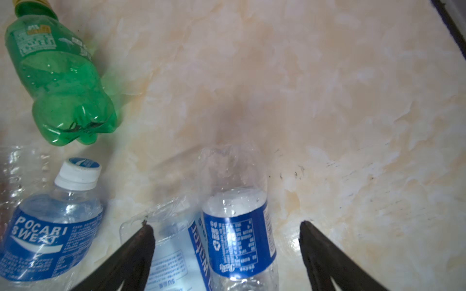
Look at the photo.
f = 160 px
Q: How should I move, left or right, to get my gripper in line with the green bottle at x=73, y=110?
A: Left.
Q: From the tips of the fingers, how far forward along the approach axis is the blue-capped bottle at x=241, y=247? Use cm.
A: 0.8 centimetres.
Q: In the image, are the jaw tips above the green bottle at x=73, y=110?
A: No.
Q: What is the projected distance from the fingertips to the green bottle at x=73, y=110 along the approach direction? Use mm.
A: 81 millimetres.
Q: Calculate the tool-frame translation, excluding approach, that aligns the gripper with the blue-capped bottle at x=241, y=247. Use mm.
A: Right by 12 millimetres / down by 30 millimetres.
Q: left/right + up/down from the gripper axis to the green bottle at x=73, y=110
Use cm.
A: Left by 13.5 centimetres / up by 4.2 centimetres.
